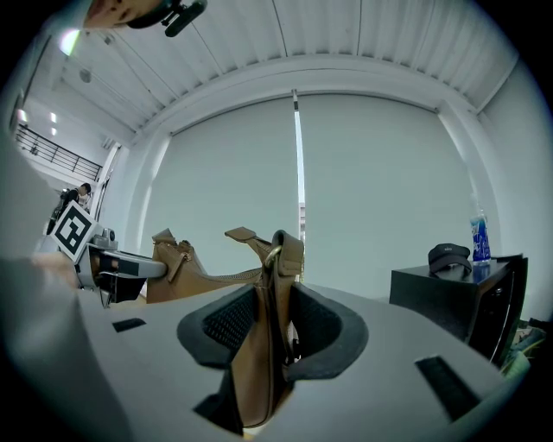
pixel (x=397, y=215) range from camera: 63 cm
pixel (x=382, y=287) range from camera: 57 cm
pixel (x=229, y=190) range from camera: 93 cm
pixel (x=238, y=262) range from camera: 81 cm
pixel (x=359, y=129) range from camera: 80 cm
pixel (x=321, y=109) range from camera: 92 cm
